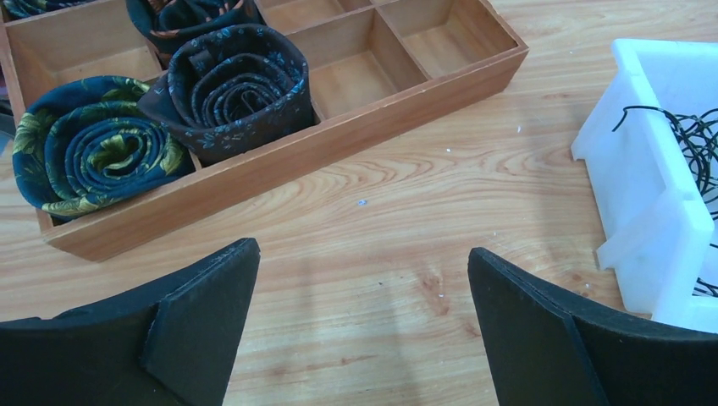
Input: Give me the side offset to the white bin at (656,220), measured from the fingertips. Report lengths in inches. Answer in a sentence.
Output: That's 5.8 inches to the right.
Input: Does the TCP fall short of the wooden divided box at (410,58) after 10 inches along its heading?
Output: no
Input: Give me the range from the camera to the white bin. Report lengths in inches. Tell me briefly.
Output: About 7.1 inches from the camera.
Input: Is the target, the wooden divided box, left or right of where the fingers are? Tell me briefly.
Output: Looks like right.
